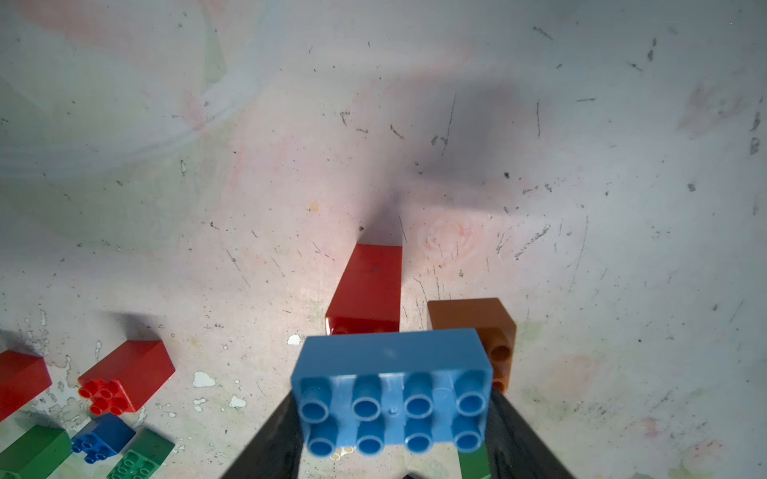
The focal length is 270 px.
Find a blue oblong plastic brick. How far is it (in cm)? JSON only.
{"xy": [416, 380], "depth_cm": 8.1}
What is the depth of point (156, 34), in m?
0.151
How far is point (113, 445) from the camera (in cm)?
25.5
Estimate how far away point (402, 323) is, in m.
0.207
